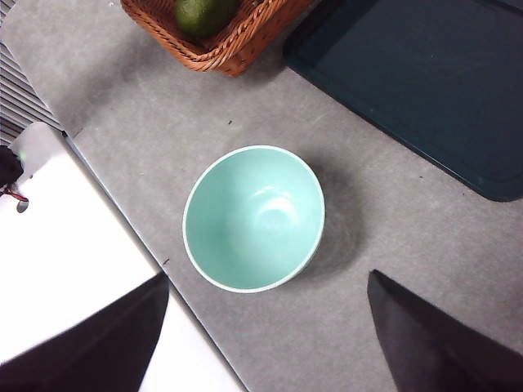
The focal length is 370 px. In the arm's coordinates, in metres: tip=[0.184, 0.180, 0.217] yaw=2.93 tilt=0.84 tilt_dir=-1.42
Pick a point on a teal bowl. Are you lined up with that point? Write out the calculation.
Teal bowl: at (254, 217)
Going straight down, the gripper lands at: (357, 323)
Gap right in the picture ≈ -0.087 m
Gap up in the picture ≈ 0.096 m
Picture right, in the arm's axes = (cos(yaw), sin(yaw)) = (cos(2.93), sin(2.93)) = (-0.978, 0.210)
Picture up, in the arm's axes = (-sin(yaw), cos(yaw)) = (-0.210, -0.978)
Move = gap right × picture right + gap up × picture up = -0.087 × (-0.978, 0.210) + 0.096 × (-0.210, -0.978) = (0.065, -0.112) m
New position = tip + move = (0.184, 0.180) + (0.065, -0.112) = (0.249, 0.068) m
Length of the move = √(0.065² + (-0.112)²) = 0.129 m
Lined up (within 0.02 m)? 0.129 ≥ 0.02, so no
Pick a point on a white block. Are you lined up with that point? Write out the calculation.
White block: at (73, 236)
Going straight down, the gripper lands at: (357, 323)
Gap right in the picture ≈ -0.306 m
Gap up in the picture ≈ 0.096 m
Picture right, in the arm's axes = (cos(yaw), sin(yaw)) = (cos(2.93), sin(2.93)) = (-0.978, 0.210)
Picture up, in the arm's axes = (-sin(yaw), cos(yaw)) = (-0.210, -0.978)
Move = gap right × picture right + gap up × picture up = -0.306 × (-0.978, 0.210) + 0.096 × (-0.210, -0.978) = (0.279, -0.158) m
New position = tip + move = (0.184, 0.180) + (0.279, -0.158) = (0.463, 0.022) m
Length of the move = √(0.279² + (-0.158)²) = 0.321 m
Lined up (within 0.02 m)? 0.321 ≥ 0.02, so no
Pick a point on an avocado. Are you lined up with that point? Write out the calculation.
Avocado: at (203, 15)
Going straight down, the gripper lands at: (357, 323)
Gap right in the picture ≈ -0.135 m
Gap up in the picture ≈ 0.325 m
Picture right, in the arm's axes = (cos(yaw), sin(yaw)) = (cos(2.93), sin(2.93)) = (-0.978, 0.210)
Picture up, in the arm's axes = (-sin(yaw), cos(yaw)) = (-0.210, -0.978)
Move = gap right × picture right + gap up × picture up = -0.135 × (-0.978, 0.210) + 0.325 × (-0.210, -0.978) = (0.064, -0.346) m
New position = tip + move = (0.184, 0.180) + (0.064, -0.346) = (0.248, -0.166) m
Length of the move = √(0.064² + (-0.346)²) = 0.352 m
Lined up (within 0.02 m)? 0.352 ≥ 0.02, so no
